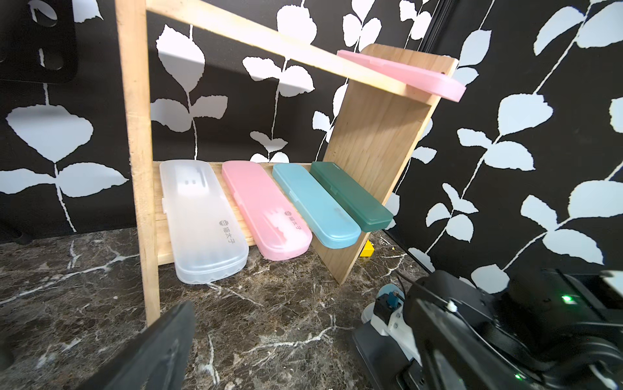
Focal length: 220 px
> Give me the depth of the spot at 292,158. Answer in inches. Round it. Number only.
27
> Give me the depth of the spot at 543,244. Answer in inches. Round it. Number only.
21
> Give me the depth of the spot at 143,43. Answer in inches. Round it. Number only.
5
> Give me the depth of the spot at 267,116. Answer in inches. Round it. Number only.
23
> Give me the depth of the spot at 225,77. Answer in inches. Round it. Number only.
19
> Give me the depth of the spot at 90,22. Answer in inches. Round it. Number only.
13
